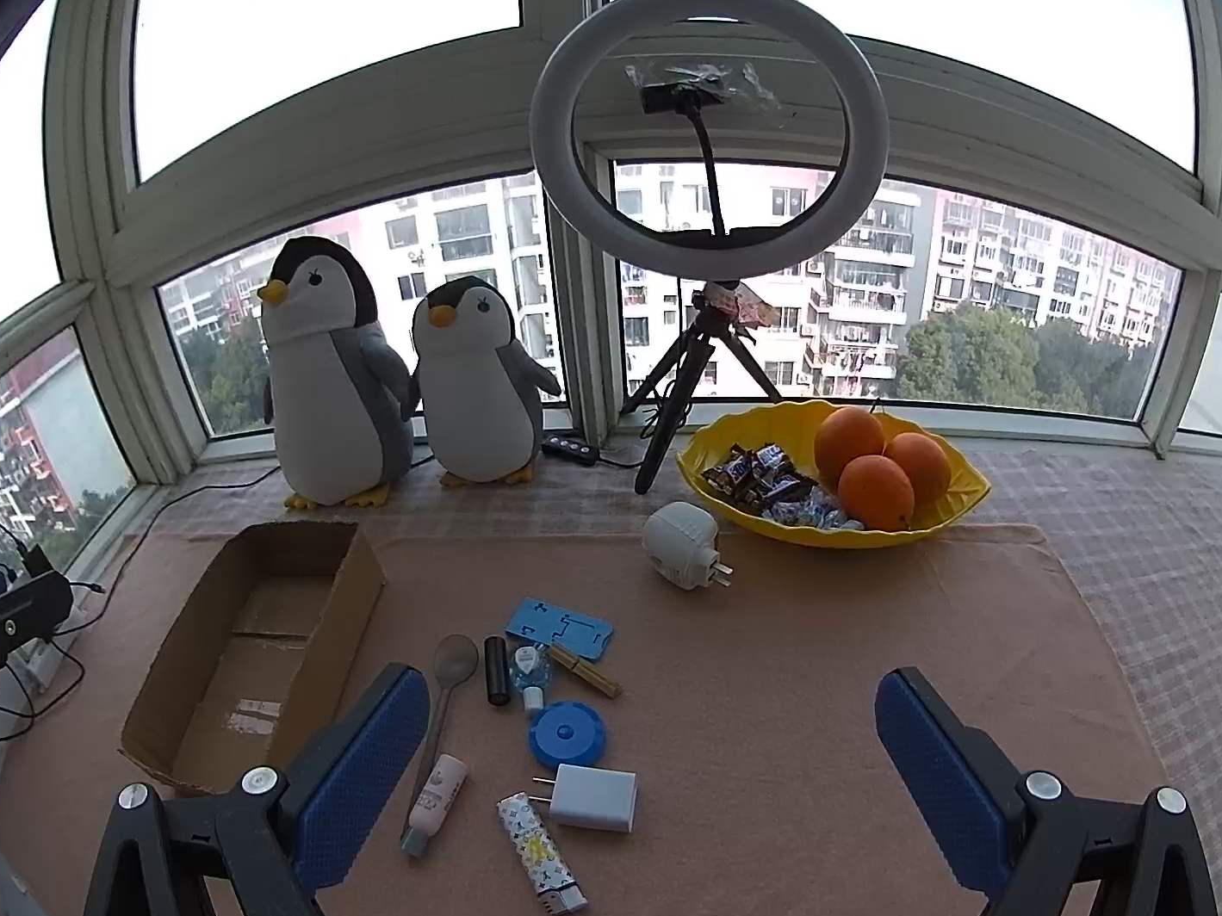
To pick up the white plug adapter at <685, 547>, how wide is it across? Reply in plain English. Somewhere near 5.5 cm.
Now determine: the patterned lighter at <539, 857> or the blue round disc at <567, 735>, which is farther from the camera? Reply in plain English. The farther one is the blue round disc.
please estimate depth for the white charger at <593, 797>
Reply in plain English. Somewhere near 27.3 cm.
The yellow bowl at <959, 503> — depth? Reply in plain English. It's about 45.7 cm away.
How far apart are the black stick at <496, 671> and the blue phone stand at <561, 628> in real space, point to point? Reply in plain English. Straight line: 6.2 cm.
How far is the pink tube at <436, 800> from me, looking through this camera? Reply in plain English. Roughly 27.3 cm from the viewpoint.
